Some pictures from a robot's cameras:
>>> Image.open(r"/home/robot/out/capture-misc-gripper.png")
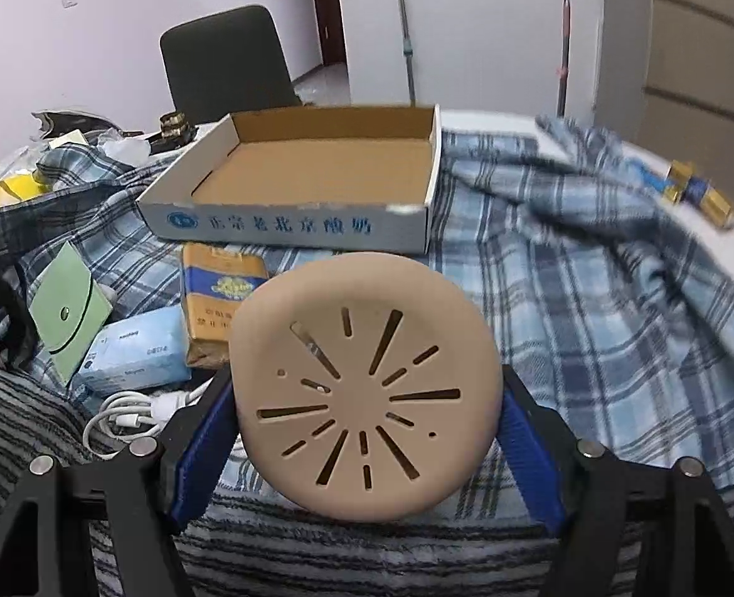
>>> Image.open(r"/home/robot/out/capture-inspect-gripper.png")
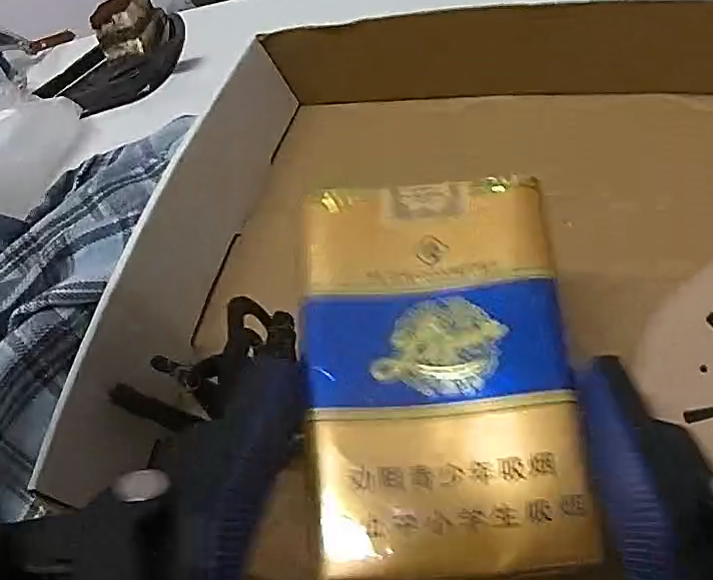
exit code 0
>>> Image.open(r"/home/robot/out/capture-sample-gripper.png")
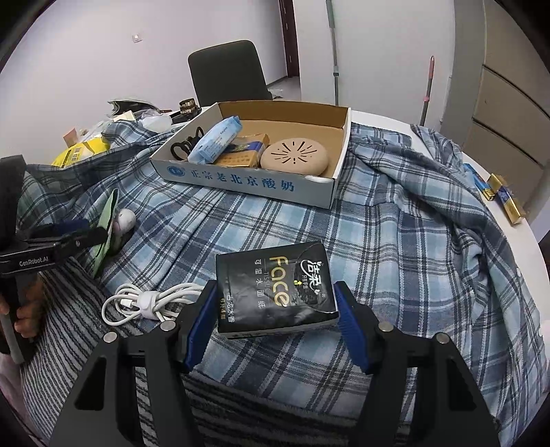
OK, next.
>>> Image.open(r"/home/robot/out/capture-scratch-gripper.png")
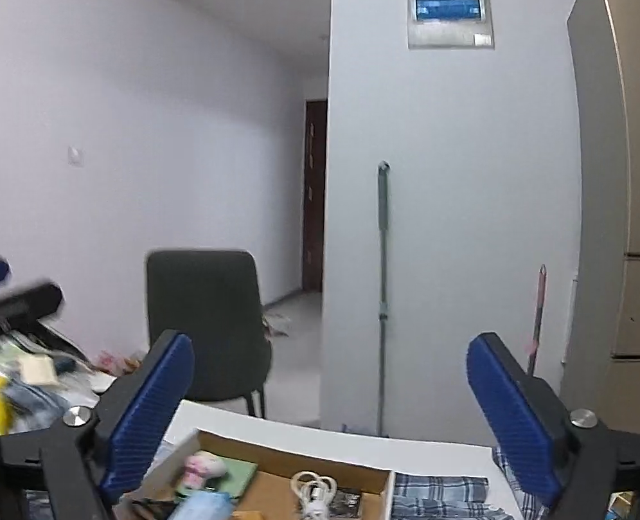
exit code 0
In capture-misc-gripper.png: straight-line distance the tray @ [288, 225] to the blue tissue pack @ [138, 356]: 13.5 cm
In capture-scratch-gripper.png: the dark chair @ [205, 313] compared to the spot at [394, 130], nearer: the dark chair @ [205, 313]
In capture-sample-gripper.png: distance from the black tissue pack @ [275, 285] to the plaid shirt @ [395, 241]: 12.0 cm
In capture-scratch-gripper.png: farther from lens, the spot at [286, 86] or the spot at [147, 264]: the spot at [286, 86]
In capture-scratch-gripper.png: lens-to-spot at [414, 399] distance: 144.9 cm
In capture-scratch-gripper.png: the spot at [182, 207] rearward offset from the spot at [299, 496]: 219.7 cm
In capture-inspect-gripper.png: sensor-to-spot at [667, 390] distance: 12.7 cm
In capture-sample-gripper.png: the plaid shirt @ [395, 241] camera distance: 16.2 cm
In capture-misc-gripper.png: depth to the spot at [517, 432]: 8.9 cm
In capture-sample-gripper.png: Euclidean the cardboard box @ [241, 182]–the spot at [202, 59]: 100.3 cm
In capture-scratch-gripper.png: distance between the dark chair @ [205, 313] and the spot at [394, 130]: 90.9 cm
